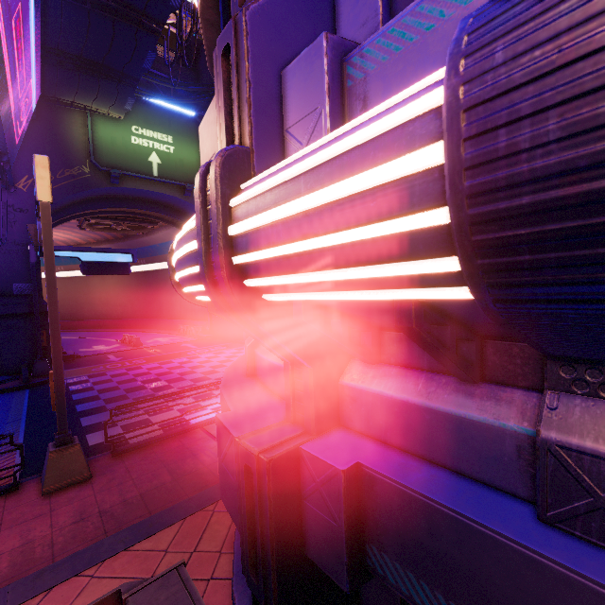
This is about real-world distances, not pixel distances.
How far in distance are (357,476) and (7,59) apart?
15.1m

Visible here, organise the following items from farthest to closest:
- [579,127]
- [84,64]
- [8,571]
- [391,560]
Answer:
[84,64], [8,571], [391,560], [579,127]

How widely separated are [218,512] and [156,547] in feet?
3.56

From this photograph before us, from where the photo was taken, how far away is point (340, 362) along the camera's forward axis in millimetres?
2318

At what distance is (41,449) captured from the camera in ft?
28.7

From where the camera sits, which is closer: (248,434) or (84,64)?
(248,434)

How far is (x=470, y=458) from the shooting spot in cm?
161

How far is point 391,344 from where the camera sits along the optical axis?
212 cm

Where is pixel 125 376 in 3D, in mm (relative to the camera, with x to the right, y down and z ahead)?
(-9622, 4028, 16422)

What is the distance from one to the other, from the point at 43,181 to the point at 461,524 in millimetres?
8984

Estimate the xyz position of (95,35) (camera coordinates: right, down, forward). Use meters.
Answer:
(-9.12, -11.79, 13.35)

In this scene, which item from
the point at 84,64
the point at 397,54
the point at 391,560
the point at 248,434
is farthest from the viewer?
the point at 84,64

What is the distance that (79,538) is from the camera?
16.9ft

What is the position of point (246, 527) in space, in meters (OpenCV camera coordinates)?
(-0.39, 1.55, 2.08)

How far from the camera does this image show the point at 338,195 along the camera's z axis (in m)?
1.07

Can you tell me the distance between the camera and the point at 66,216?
2136cm

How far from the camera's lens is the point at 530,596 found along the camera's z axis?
3.92ft

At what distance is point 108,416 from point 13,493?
4615mm

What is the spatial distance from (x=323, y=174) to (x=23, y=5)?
14.8m

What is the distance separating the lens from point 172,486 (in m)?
6.46

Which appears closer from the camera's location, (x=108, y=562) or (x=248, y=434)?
(x=248, y=434)

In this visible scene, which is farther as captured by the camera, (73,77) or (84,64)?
(73,77)

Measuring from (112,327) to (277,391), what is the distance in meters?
46.7
